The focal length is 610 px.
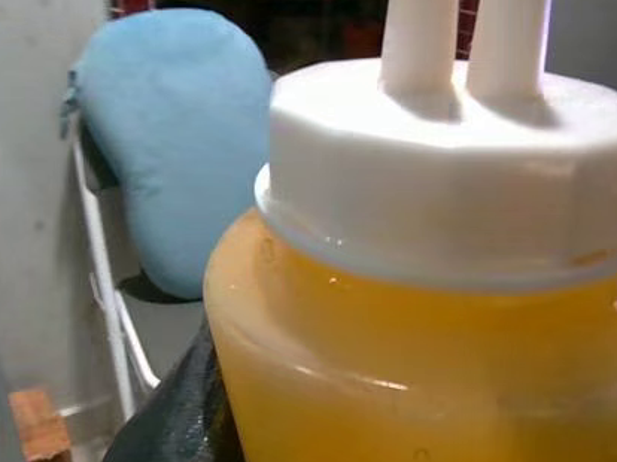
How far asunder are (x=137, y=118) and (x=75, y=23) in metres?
0.197

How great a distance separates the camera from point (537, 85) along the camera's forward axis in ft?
0.220

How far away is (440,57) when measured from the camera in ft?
0.219

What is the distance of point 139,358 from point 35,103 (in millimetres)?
456

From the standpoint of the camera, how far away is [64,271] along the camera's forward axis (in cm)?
112.1

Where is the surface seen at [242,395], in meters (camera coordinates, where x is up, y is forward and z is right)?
(-0.017, 0.062, -0.007)

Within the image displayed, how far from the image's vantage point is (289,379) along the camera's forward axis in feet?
0.188

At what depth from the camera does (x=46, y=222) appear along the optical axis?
1079 mm

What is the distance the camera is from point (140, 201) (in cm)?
95.7

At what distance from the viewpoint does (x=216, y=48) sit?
1.023 m

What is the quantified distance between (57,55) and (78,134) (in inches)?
5.86

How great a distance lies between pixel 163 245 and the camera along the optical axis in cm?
96.7

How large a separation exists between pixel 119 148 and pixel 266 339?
94.4 centimetres

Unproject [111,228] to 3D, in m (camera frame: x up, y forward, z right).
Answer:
(0.002, 0.998, -0.320)

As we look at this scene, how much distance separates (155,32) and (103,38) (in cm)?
8.0

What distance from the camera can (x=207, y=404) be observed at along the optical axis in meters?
0.063

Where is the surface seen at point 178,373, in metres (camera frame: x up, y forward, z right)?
(-0.016, 0.067, -0.014)
